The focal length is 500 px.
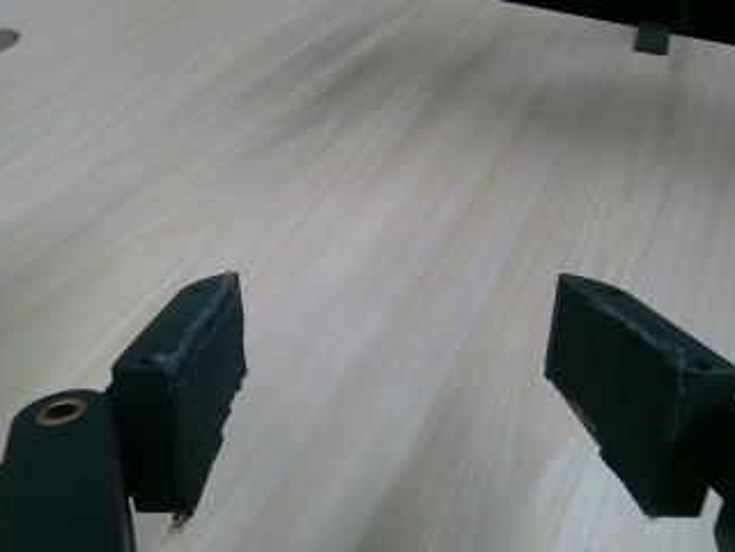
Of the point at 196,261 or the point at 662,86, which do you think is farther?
the point at 662,86

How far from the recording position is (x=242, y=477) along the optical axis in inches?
6.24

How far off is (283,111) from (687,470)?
0.896 feet

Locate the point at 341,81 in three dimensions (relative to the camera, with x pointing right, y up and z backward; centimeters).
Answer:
(-1.7, 12.4, -31.7)

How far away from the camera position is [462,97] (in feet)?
1.002

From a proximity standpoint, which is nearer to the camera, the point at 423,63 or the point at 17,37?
the point at 423,63

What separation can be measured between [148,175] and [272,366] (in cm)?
13.7

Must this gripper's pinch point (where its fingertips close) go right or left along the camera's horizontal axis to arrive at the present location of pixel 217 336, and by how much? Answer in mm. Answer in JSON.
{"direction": "left", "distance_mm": 32}

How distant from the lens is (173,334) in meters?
0.074

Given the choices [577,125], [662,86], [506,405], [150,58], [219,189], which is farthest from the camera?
[150,58]

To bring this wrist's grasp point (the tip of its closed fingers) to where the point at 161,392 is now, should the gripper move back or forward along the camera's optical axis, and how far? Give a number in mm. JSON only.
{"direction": "back", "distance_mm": 46}

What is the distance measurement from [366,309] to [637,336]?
13.1 centimetres

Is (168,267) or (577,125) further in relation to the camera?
(577,125)

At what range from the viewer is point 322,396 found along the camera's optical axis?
177mm

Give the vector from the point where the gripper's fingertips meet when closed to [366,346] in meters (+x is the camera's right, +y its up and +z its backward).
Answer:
(-0.008, -0.020, -0.078)

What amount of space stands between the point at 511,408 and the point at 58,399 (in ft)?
0.475

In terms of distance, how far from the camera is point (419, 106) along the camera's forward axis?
0.298 meters

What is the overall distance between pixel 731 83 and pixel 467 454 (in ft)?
1.004

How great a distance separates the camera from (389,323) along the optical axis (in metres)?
0.198

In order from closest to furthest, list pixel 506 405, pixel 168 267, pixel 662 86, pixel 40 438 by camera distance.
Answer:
pixel 40 438 < pixel 506 405 < pixel 168 267 < pixel 662 86

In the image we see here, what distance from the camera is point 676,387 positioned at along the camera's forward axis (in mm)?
71

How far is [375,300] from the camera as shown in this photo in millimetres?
205

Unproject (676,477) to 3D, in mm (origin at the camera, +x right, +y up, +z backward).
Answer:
(45, -30, -74)

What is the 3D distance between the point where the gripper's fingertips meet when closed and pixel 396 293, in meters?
0.095

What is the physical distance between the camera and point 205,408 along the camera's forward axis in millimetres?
78

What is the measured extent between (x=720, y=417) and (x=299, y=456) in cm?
12.4

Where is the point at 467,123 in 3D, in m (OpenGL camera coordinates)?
(0.057, 0.088, -0.287)
